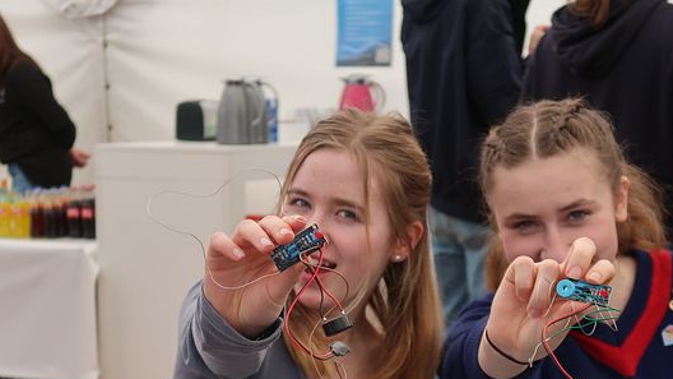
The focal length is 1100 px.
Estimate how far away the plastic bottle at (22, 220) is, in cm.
433.6
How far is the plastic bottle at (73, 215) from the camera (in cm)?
432.8
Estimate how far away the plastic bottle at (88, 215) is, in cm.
432.4
